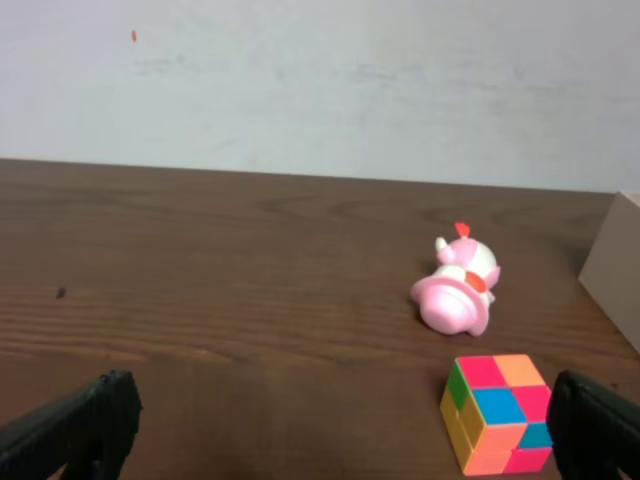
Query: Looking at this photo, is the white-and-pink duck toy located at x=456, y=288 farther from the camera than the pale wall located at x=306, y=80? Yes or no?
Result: No
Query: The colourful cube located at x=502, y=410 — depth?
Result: 0.236 m
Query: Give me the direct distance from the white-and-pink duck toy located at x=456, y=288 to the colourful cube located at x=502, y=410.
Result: 0.115 m
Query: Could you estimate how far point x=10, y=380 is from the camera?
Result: 0.294 m
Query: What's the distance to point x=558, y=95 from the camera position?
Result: 0.558 m
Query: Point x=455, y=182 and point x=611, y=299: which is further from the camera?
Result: Point x=455, y=182
